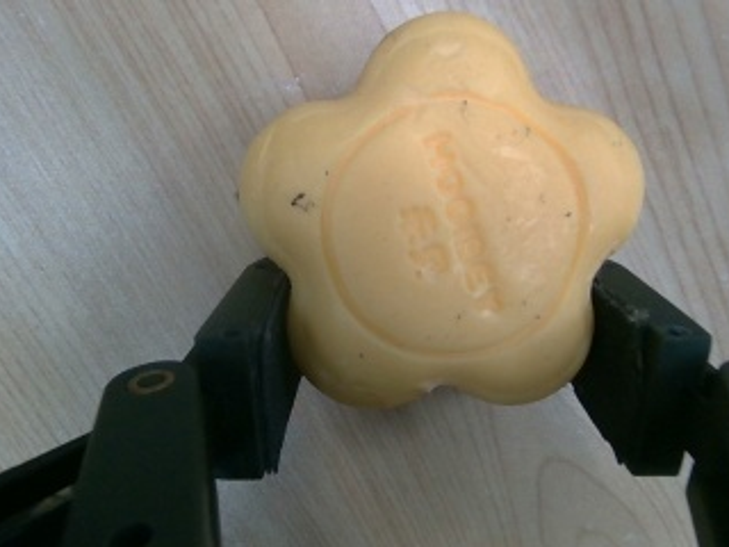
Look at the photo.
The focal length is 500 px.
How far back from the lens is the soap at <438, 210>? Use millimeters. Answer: 61 millimeters from the camera.
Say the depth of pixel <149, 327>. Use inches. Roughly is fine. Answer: Looks like 4 inches.
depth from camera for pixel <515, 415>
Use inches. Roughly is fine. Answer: I'd estimate 4 inches.
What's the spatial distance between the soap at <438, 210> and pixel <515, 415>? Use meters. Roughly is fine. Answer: Straight line: 0.07 meters.
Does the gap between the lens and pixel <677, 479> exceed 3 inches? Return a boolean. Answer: true
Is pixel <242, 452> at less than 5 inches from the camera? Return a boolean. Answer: true
